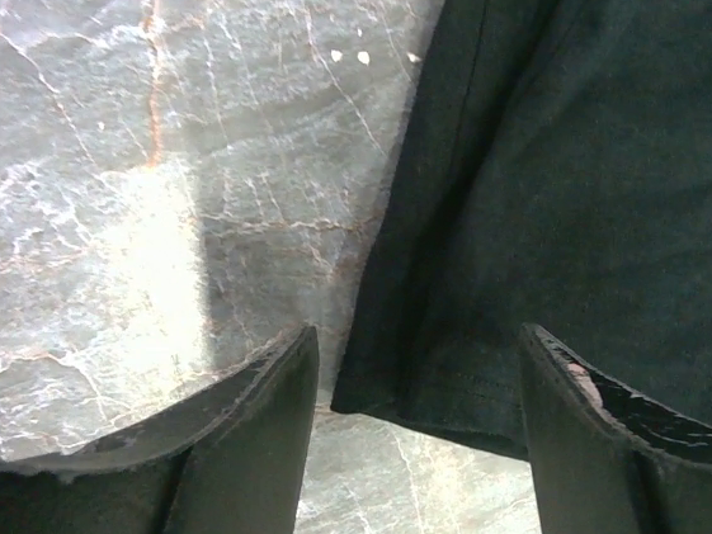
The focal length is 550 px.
The surface at (392,228) and the surface at (159,206) sit about 61 mm from each other.
The surface at (344,247) sits 155 mm from the camera.
Of the surface at (438,108) and the surface at (694,388), the more remote from the camera is the surface at (694,388).
The surface at (608,97) is at a depth of 153 mm.
